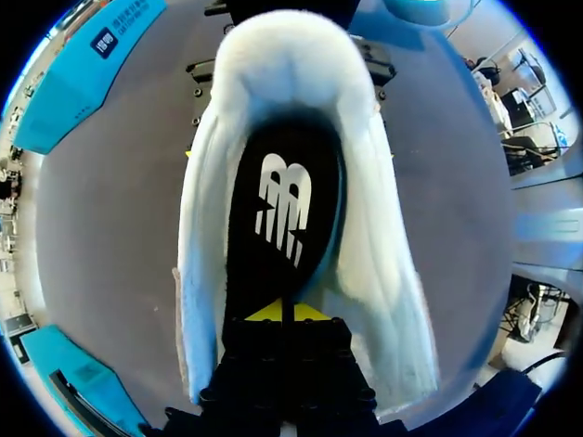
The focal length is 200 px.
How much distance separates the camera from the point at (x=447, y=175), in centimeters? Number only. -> 15.4
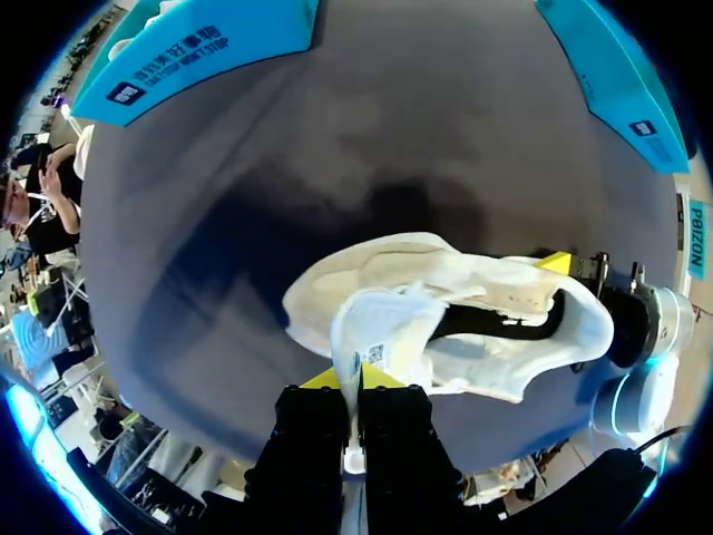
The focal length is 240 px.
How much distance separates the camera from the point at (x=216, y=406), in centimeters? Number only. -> 27.6
